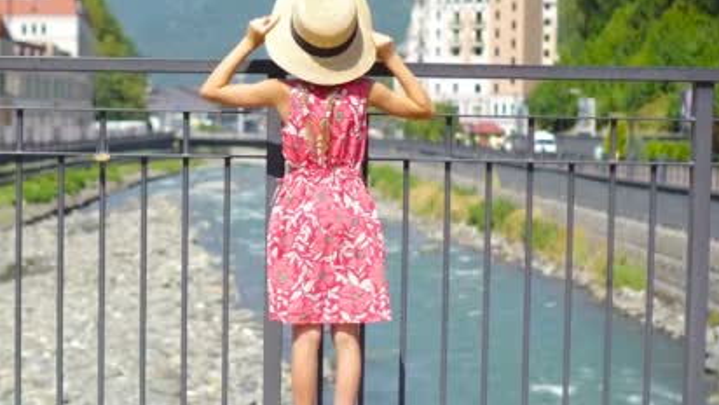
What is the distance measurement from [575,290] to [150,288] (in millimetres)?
7889

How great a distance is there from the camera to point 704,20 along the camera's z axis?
114ft

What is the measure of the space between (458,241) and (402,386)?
102 ft

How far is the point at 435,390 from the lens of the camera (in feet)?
49.4

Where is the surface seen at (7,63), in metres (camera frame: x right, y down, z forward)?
(-1.27, -0.50, 4.70)

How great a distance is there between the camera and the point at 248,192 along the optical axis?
64.6 metres

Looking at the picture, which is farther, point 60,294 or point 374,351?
point 374,351

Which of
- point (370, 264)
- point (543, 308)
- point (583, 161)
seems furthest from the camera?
point (543, 308)

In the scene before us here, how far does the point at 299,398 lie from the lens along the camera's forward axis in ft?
14.3

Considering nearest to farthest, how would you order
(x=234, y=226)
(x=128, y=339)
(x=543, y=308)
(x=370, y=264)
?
(x=370, y=264) → (x=128, y=339) → (x=543, y=308) → (x=234, y=226)

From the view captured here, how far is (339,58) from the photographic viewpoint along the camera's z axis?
425 cm

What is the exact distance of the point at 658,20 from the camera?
141 feet

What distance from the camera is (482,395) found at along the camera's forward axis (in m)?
4.92

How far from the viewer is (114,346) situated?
1734 centimetres

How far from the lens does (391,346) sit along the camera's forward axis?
18.2m

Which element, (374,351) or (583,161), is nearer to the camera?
(583,161)

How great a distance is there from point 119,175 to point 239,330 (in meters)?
50.7

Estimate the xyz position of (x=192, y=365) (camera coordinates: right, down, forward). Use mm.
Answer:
(-2051, 2009, 16135)

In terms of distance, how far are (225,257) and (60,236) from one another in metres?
0.61

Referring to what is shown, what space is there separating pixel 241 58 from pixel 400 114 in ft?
1.82

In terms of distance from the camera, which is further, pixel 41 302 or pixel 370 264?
pixel 41 302

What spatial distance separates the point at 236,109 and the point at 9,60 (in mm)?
831

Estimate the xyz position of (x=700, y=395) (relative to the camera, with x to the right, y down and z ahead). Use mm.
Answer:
(1244, 704, 4861)
